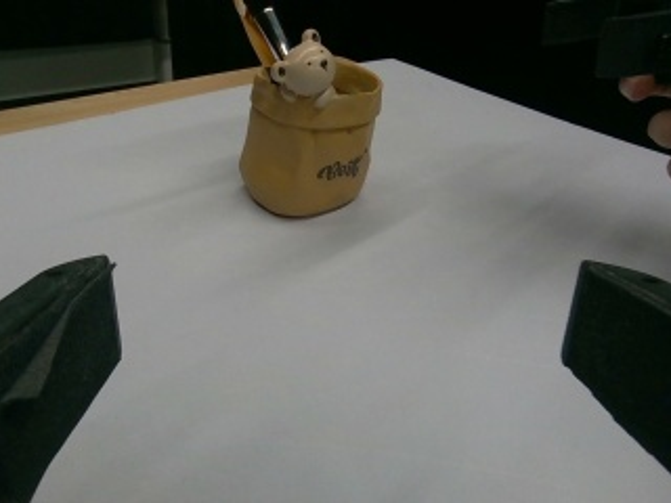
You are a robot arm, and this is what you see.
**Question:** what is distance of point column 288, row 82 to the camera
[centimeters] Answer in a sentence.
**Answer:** The range from the camera to point column 288, row 82 is 23.1 centimeters.

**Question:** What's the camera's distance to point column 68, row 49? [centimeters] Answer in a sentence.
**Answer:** The estimated depth of point column 68, row 49 from the camera is 142.6 centimeters.

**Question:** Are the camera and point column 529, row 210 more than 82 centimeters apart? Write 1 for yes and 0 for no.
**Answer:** 0

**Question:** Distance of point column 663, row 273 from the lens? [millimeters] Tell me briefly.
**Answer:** Point column 663, row 273 sits 304 millimeters from the camera.

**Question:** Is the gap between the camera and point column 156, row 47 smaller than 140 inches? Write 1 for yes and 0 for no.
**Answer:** 1

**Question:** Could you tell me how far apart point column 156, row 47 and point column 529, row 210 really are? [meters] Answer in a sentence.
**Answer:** distance from point column 156, row 47 to point column 529, row 210 is roughly 1.663 meters

